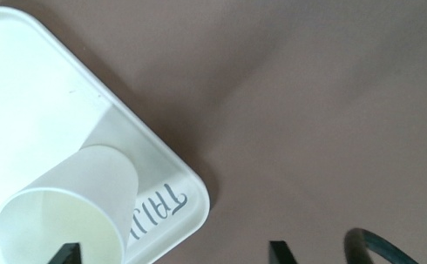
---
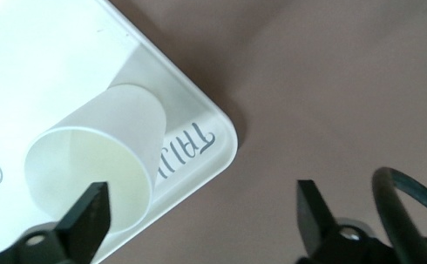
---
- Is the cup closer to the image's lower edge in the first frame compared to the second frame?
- yes
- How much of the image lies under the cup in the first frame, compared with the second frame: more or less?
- less
